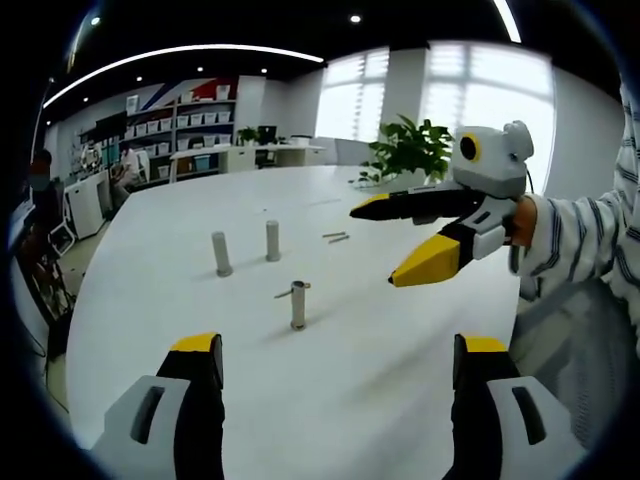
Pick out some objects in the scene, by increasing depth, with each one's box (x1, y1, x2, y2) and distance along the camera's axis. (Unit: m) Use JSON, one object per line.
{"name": "white desk", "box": [66, 166, 519, 480], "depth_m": 0.184}
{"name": "grey metal cylinder", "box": [291, 281, 306, 331], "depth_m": 0.196}
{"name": "grey metal cylinder", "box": [212, 232, 233, 277], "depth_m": 0.281}
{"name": "grey metal cylinder", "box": [266, 220, 281, 262], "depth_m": 0.309}
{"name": "green potted plant", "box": [351, 115, 453, 189], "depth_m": 0.802}
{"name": "white desk", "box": [169, 144, 325, 183], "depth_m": 2.391}
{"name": "white storage bin", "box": [177, 115, 189, 128], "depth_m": 3.141}
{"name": "white storage bin", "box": [216, 85, 230, 101], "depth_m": 3.324}
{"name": "white storage bin", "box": [191, 113, 203, 126], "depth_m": 3.325}
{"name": "white storage bin", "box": [204, 112, 217, 125], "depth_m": 3.498}
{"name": "white storage bin", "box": [217, 111, 231, 123], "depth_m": 3.700}

